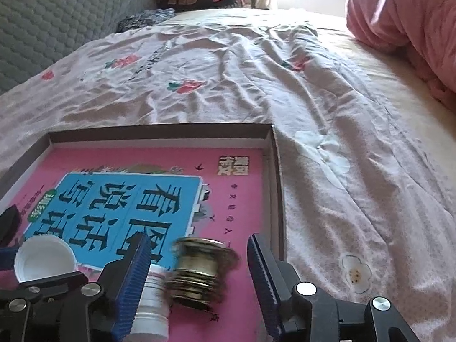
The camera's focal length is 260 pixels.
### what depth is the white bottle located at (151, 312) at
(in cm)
13 cm

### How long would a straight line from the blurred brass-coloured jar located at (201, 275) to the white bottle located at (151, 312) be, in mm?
36 mm

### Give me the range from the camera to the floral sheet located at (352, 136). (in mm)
272 mm

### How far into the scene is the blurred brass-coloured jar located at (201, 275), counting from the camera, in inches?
5 in

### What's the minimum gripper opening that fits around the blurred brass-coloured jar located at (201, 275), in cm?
3 cm

